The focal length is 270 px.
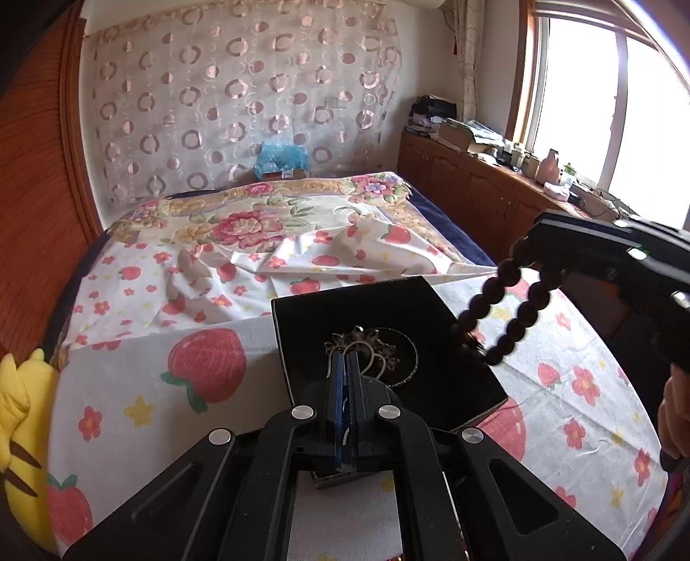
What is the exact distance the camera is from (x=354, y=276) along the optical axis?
0.71 metres

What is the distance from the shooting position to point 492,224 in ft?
4.31

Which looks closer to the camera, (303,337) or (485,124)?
(303,337)

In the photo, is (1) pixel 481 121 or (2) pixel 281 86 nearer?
(2) pixel 281 86

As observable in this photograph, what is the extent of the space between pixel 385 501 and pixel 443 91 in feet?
8.09

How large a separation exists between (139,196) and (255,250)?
148.9 centimetres

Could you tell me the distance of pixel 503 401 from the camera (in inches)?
5.26

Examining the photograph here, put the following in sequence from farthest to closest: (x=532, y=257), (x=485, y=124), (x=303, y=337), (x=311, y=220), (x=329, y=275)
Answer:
(x=485, y=124) > (x=311, y=220) > (x=329, y=275) > (x=303, y=337) > (x=532, y=257)

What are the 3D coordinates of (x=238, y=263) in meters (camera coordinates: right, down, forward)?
(-0.301, -0.087, 0.707)

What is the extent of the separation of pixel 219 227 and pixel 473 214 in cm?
138.8

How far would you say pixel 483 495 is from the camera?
0.04 metres

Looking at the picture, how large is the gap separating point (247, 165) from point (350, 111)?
33.32 inches

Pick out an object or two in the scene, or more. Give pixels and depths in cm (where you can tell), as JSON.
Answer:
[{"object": "wooden cabinet", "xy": [482, 185], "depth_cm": 130.9}, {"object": "black jewelry tray", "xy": [310, 319], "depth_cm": 20.1}, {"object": "yellow plush toy", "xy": [22, 414]}]

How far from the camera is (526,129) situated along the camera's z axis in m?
1.27

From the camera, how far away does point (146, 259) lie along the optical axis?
26.98 inches

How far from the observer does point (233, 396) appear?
0.18 meters

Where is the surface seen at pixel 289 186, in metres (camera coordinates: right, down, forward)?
(-0.257, -0.499, 1.150)

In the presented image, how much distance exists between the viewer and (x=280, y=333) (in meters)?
0.19
